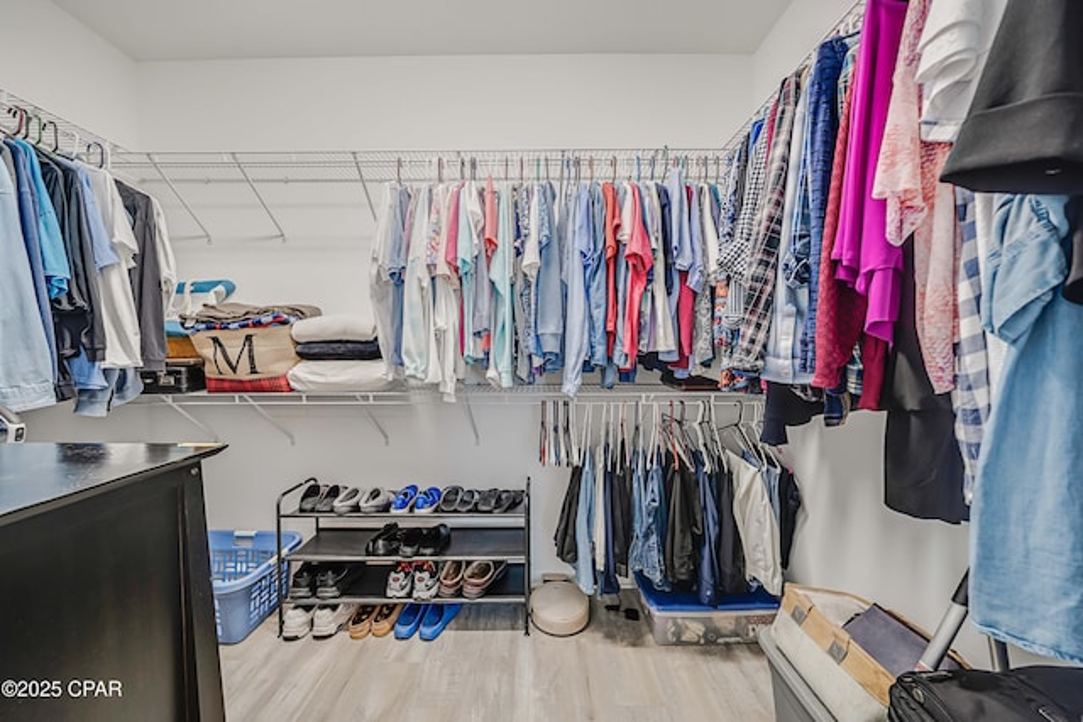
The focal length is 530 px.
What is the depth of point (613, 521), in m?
1.72
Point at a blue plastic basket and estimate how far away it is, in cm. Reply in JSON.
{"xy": [246, 579], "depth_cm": 173.3}
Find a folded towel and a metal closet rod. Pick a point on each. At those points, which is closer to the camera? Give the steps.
Folded towel: pixel (337, 376), depth ≈ 173.1 cm
Metal closet rod: pixel (406, 171), depth ≈ 199.8 cm
Comparison: 173.1 < 199.8
Answer: folded towel
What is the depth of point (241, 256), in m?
2.02
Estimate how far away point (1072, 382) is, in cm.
64.8
